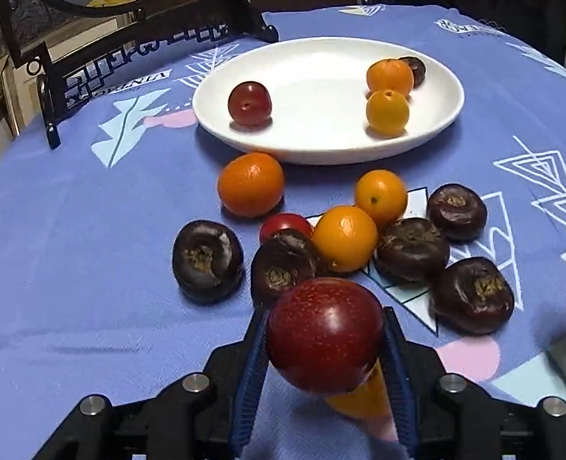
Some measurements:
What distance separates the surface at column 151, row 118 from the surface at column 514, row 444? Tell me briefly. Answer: Just about 414 millimetres.
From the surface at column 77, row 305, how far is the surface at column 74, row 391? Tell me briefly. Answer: Estimated: 63 millimetres.
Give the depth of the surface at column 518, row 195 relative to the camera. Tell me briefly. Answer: Roughly 218 millimetres.
